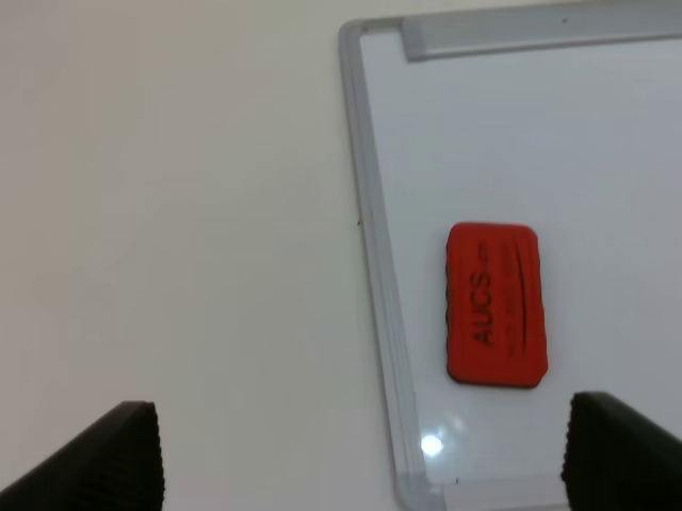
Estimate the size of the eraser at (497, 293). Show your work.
Physical span ≈ 8.4 cm
Edge pixels: (497, 224), (497, 384)
Span in pixels = 384 - 224 = 160 px
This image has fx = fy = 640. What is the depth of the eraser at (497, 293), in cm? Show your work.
Depth = focal length * physical span / span in pixels = 640 * 8.4 / 160 = 33.6 cm
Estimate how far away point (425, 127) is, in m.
0.390
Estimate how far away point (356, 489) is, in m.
0.306
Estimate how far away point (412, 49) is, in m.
0.408
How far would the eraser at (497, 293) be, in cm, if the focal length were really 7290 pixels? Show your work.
Depth = focal length * physical span / span in pixels = 7290 * 8.4 / 160 = 382.7 cm
